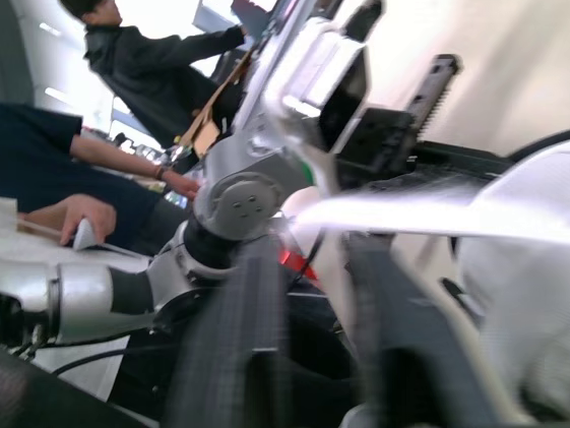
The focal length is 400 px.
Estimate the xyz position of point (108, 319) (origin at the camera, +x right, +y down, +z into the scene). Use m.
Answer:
(-0.138, 0.083, 0.305)

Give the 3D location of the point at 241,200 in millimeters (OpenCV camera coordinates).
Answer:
(-30, -9, 268)

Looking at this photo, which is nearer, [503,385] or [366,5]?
[503,385]

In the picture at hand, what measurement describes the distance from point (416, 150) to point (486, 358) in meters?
0.10

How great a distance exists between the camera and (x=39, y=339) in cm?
27.8

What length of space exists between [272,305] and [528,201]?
0.10 meters

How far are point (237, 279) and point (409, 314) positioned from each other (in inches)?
1.37

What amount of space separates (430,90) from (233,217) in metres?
0.15

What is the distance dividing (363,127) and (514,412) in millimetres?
131

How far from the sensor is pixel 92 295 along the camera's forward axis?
0.30 metres

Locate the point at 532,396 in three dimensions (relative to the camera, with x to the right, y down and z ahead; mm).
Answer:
(74, 54, 115)

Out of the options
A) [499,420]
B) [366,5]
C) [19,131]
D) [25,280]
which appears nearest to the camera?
[499,420]

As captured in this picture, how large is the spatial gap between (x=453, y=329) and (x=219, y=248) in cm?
24.7

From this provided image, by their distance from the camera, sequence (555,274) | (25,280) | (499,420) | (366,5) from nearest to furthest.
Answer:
(499,420) < (555,274) < (366,5) < (25,280)

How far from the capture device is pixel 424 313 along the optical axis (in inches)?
2.77

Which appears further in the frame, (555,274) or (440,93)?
(440,93)

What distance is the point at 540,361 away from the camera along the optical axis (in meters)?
0.12

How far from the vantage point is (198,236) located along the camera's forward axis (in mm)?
301

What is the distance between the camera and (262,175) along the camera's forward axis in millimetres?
259

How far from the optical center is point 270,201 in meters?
0.27

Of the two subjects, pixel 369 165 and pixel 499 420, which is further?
pixel 369 165

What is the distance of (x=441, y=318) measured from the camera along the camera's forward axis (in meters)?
0.07

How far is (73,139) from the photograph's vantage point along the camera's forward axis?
0.99 meters
